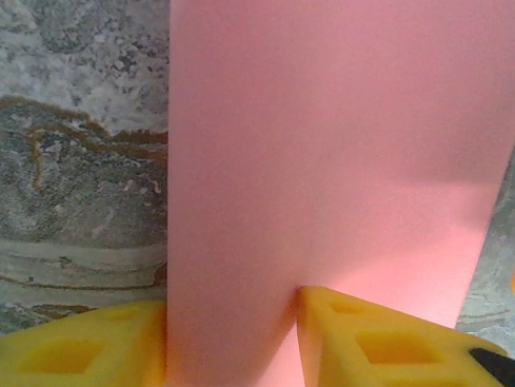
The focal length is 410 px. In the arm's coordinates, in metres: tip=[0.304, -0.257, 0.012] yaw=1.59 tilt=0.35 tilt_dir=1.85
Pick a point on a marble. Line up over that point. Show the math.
Marble: at (24, 8)
Spot straight below the gripper: (226, 310)
Error right in the image ≈ -0.032 m
Error up in the image ≈ 0.064 m
Image right, in the arm's axes = (cos(yaw), sin(yaw)) = (cos(1.59), sin(1.59)) = (-0.019, 1.000)
Image up, in the arm's axes = (-sin(yaw), cos(yaw)) = (-1.000, -0.019)
Move = error right × image right + error up × image up = -0.032 × (-0.019, 1.000) + 0.064 × (-1.000, -0.019) = (-0.063, -0.033) m
Goal = tip + move = (0.304, -0.257) + (-0.063, -0.033) = (0.241, -0.290) m
Distance to move = √((-0.063)² + (-0.033)²) = 0.071 m
Lined up already (within 0.02 m)? 0.071 ≥ 0.02, so no
